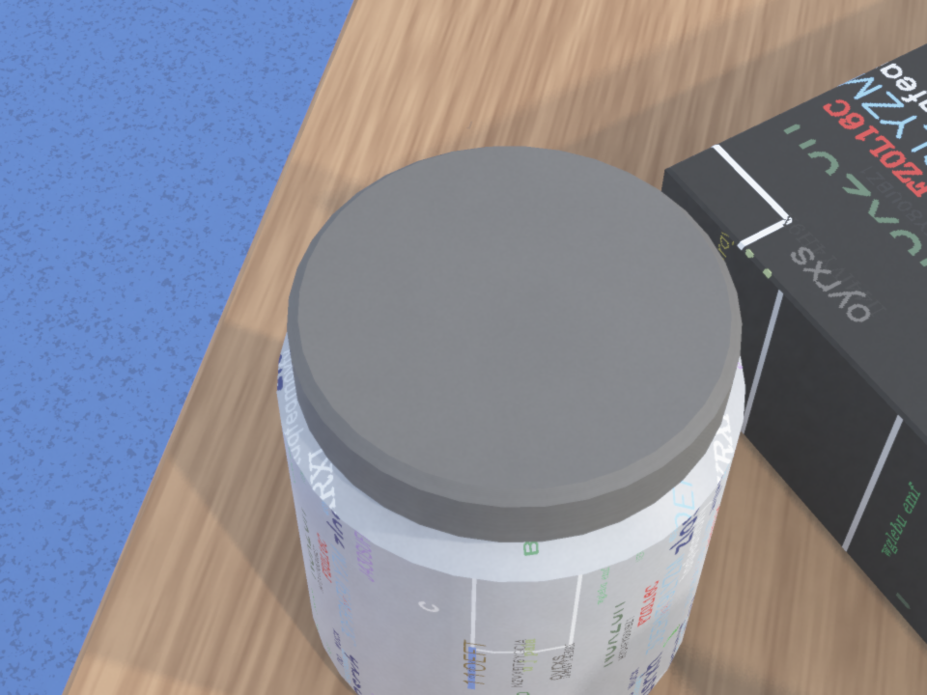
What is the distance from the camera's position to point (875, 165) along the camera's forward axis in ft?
1.093

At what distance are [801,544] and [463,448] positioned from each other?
130 mm

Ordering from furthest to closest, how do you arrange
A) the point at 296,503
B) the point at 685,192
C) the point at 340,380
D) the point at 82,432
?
the point at 82,432 > the point at 685,192 > the point at 296,503 > the point at 340,380

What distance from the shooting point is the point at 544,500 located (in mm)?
232

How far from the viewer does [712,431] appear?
24.8 centimetres

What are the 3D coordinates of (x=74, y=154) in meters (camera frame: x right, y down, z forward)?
(-0.380, -0.188, 1.492)

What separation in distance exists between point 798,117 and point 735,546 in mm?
97

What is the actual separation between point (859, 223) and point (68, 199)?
4.035ft

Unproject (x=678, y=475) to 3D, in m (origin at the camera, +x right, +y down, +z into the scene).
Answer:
(0.034, 0.021, 0.245)

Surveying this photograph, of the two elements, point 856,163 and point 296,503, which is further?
point 856,163

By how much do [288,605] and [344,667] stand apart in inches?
1.08

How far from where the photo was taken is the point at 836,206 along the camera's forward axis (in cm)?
32.6

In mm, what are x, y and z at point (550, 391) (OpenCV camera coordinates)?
(14, 7, 243)

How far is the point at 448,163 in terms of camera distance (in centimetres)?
27.2

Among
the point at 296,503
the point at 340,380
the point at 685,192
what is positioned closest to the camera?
the point at 340,380

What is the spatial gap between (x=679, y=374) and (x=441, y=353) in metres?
0.038

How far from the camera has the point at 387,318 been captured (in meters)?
0.251

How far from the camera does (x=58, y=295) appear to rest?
138.8 centimetres

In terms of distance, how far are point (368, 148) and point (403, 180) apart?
14.3 centimetres

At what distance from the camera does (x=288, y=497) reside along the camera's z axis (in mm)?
345

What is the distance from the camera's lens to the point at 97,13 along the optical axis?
1.613 metres

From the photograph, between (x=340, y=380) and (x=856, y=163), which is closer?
(x=340, y=380)

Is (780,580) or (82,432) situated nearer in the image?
(780,580)
